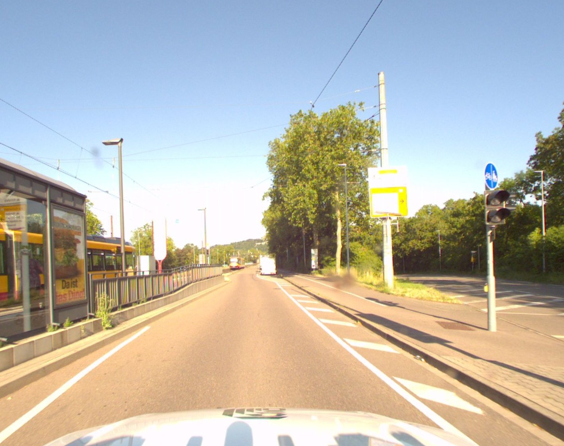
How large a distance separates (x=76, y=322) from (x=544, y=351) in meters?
8.45

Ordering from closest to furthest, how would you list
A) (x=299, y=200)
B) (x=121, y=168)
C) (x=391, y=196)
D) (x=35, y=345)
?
(x=35, y=345) → (x=121, y=168) → (x=391, y=196) → (x=299, y=200)

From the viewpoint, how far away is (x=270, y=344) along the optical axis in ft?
24.0

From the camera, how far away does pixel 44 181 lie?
6414mm

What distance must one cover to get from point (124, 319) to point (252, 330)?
3.27 m

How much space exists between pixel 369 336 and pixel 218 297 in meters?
11.2

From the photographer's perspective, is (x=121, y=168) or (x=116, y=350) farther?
(x=121, y=168)

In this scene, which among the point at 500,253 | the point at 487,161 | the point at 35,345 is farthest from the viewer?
the point at 500,253

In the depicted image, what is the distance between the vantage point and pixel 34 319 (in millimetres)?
6809

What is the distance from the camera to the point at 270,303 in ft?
49.9

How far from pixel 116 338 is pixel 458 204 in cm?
7005

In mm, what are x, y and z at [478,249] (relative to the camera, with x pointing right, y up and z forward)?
(29458, -4315, 61364)

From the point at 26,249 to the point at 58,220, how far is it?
1.06 m

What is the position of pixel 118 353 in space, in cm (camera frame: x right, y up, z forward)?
(-290, -227, 639)

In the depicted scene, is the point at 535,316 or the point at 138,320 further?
the point at 535,316

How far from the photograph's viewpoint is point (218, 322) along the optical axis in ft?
32.8

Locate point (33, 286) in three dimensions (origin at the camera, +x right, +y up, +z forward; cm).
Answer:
(-470, -117, 681)

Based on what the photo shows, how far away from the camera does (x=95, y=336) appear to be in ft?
23.8

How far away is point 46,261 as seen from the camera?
6448 mm

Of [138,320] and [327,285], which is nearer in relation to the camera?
[138,320]

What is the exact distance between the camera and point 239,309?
13.0 metres

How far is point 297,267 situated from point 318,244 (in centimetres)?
2132

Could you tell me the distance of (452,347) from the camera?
6.58 meters
